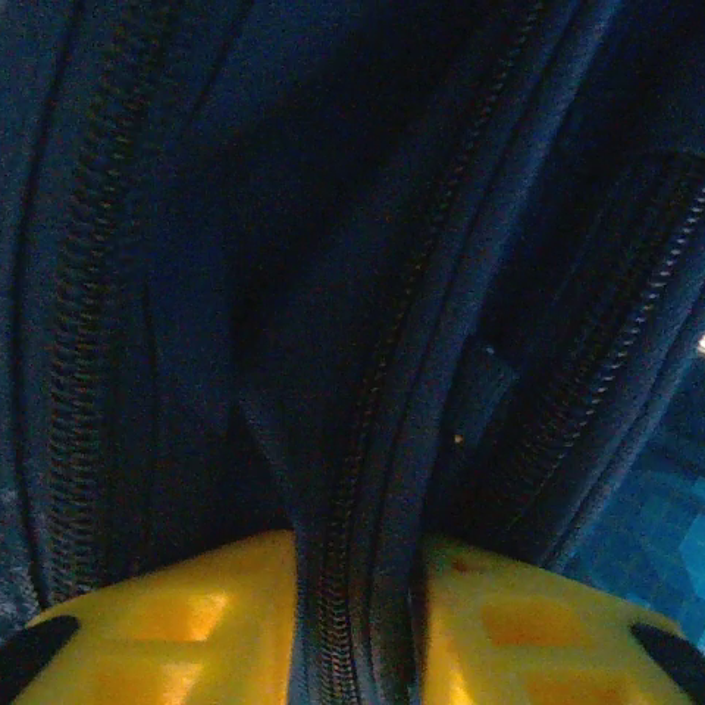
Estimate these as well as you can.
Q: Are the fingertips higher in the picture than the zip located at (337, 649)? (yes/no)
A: Yes.
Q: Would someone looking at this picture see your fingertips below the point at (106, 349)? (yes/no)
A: Yes.
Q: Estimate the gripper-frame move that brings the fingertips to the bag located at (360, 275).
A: 0.1 centimeters to the right, 4.7 centimeters up, 0.6 centimeters forward.
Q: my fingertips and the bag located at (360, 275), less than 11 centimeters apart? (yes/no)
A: Yes.
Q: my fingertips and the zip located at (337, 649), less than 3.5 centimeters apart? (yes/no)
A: Yes.
